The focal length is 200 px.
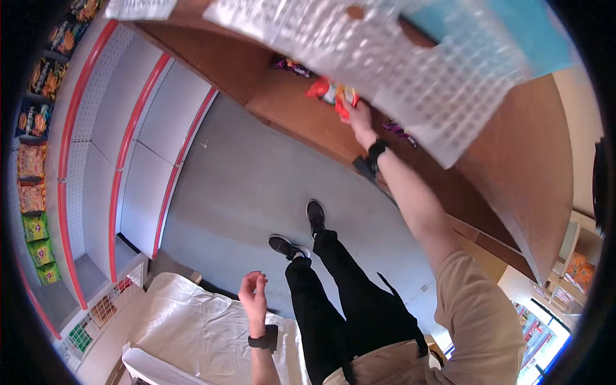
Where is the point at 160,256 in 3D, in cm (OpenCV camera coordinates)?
(-108.9, 51.7, 110.0)

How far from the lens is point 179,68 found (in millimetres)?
790

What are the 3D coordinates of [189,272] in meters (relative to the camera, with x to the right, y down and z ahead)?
(-0.816, 0.594, 1.094)

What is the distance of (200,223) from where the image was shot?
1.104 metres

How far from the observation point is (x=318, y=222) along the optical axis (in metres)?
1.112

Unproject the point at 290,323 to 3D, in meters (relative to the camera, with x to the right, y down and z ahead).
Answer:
(-0.120, 0.931, 1.114)

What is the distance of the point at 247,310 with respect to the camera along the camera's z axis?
0.380 meters

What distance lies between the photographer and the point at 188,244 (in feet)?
3.630

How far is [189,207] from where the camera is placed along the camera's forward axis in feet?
3.552

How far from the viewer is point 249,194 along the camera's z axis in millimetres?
1099

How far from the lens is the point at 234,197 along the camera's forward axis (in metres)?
1.100

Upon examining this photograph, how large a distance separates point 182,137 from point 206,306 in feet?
3.217

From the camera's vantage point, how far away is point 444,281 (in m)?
0.196

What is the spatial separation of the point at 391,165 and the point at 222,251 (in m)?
1.115
